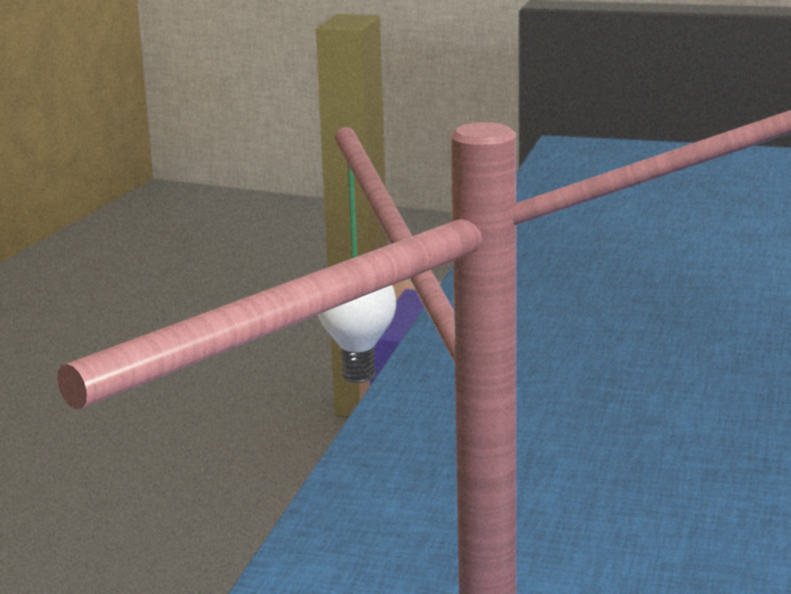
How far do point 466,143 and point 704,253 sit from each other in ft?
3.214

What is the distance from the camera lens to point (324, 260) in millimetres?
3729

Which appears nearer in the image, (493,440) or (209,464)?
(493,440)

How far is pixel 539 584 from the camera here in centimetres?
97.7

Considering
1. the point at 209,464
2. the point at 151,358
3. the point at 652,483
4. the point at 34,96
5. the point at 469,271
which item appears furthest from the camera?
the point at 34,96

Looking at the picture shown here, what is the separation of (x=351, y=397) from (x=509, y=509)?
7.605 feet

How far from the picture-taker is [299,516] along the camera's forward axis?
1.064 meters

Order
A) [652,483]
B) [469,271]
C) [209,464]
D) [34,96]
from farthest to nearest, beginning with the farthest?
[34,96]
[209,464]
[652,483]
[469,271]

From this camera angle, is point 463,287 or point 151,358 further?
point 463,287

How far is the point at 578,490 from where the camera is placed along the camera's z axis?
3.559ft

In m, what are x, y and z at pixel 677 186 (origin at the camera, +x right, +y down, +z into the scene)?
(0.303, -0.118, 1.690)

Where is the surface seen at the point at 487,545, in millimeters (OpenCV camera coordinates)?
(36, 98, 619)

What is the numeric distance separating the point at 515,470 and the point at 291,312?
153mm

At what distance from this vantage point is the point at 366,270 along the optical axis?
0.527m

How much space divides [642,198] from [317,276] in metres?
1.182

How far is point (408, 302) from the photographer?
1821 mm

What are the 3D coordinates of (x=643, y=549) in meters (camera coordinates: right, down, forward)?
(0.159, 0.162, 1.011)

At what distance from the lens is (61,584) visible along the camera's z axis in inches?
96.22

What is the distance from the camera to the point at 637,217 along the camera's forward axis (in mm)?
1603

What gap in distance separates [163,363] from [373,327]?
296 mm

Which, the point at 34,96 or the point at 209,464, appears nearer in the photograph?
the point at 209,464

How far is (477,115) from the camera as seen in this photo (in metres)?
3.896

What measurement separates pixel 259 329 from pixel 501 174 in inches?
4.72
